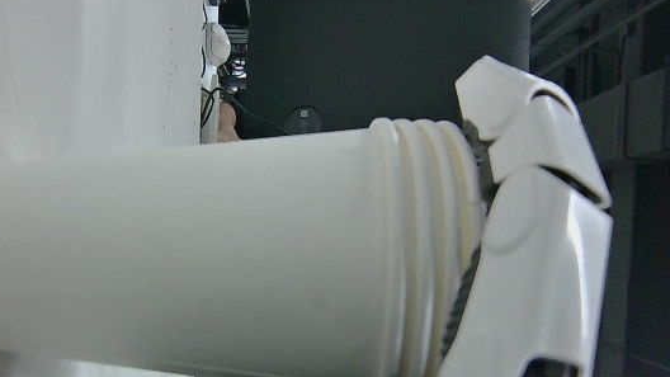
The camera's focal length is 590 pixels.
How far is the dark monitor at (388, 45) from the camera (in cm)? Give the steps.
True span ~ 30.8 cm
Opposite edges: (251, 51), (528, 40)
Span in pixels = sqrt((528 - 251)**2 + (51 - 40)**2) = 277 px
Distance = focal length * true span / span in pixels = 590 * 30.8 / 277 = 65.6 cm
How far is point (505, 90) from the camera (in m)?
0.102
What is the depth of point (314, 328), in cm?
11.8
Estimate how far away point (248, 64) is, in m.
0.688
